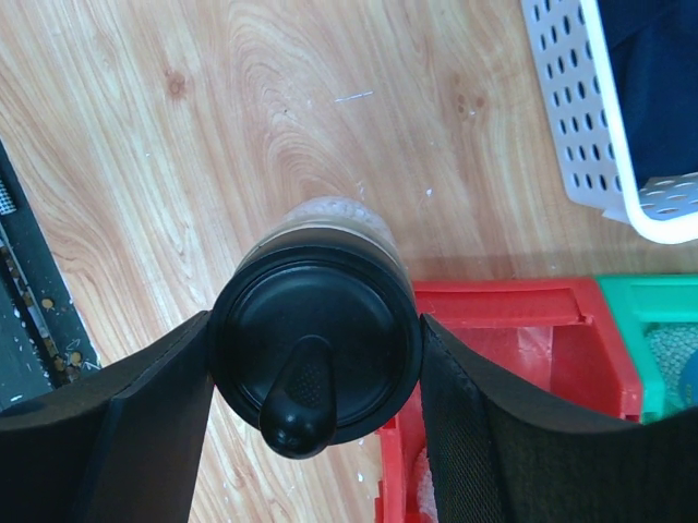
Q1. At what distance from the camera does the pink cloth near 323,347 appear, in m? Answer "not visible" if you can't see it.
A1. not visible

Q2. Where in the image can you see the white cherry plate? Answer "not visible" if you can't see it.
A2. not visible

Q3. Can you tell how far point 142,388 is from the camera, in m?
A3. 0.086

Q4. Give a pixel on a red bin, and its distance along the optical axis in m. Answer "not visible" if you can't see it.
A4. 519,300, 0.254m

